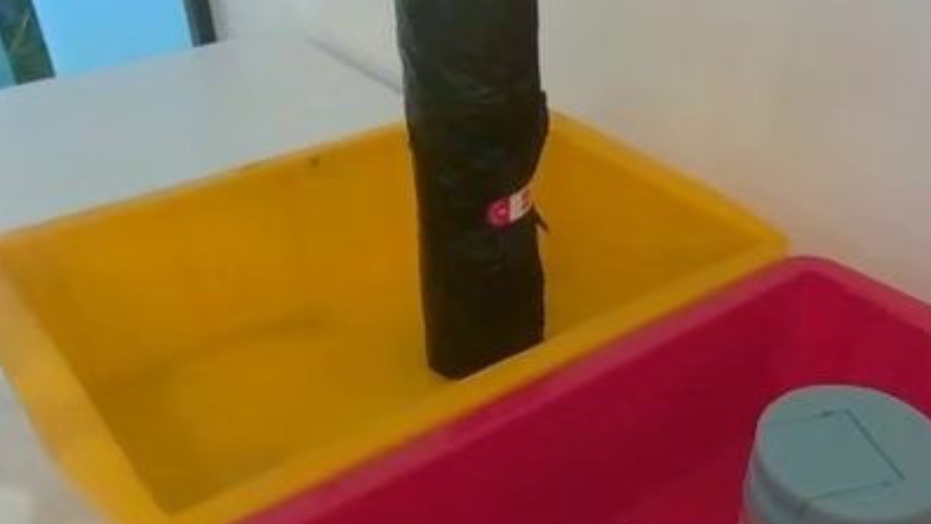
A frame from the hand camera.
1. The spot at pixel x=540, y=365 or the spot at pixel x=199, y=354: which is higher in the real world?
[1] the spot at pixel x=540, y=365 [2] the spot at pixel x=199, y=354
[1]
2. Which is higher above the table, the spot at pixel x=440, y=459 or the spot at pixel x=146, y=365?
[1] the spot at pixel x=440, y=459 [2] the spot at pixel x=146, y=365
[1]
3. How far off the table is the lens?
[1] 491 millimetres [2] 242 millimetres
[2]
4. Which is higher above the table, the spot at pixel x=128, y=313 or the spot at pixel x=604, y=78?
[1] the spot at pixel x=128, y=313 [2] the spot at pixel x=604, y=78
[2]
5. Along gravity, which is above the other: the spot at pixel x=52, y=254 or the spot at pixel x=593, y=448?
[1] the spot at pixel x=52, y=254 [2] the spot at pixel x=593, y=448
[1]
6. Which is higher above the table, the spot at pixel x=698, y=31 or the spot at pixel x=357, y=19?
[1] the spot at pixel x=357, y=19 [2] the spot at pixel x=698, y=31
[2]
